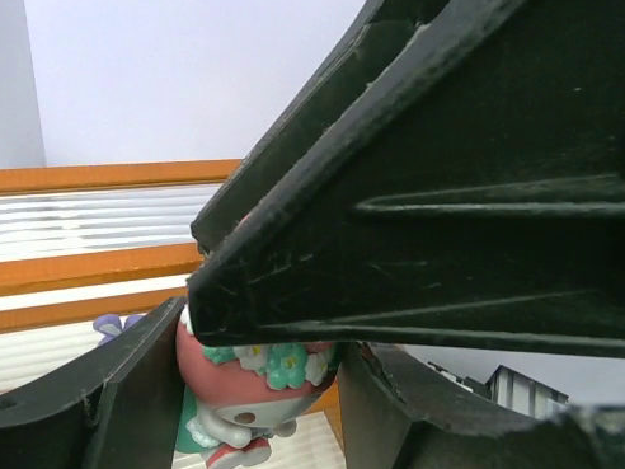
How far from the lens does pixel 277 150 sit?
0.351 feet

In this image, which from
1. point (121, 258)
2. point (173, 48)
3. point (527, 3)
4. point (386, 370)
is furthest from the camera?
point (173, 48)

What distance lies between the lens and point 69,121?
706 millimetres

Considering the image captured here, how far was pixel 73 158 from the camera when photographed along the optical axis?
74.5 cm

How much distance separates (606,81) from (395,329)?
0.146 feet

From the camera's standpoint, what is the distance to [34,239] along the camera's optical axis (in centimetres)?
27.8

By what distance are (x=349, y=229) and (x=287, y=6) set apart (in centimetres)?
49.5

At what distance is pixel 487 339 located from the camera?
0.080 m

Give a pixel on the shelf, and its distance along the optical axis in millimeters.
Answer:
[41,179], 307 millimeters

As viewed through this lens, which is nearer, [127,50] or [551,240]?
[551,240]

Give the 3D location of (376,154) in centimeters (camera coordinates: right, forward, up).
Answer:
(0.9, 7.4, 1.2)

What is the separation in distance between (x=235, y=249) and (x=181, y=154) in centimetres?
61.7

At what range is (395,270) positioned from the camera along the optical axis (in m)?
0.078

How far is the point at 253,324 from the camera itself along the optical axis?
0.086 meters

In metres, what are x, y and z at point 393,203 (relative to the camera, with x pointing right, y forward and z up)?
(0.012, 0.075, 0.004)

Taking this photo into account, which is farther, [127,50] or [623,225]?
[127,50]

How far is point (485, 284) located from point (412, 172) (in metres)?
0.021

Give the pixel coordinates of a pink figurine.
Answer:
(244, 384)

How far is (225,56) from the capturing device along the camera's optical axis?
1.863ft
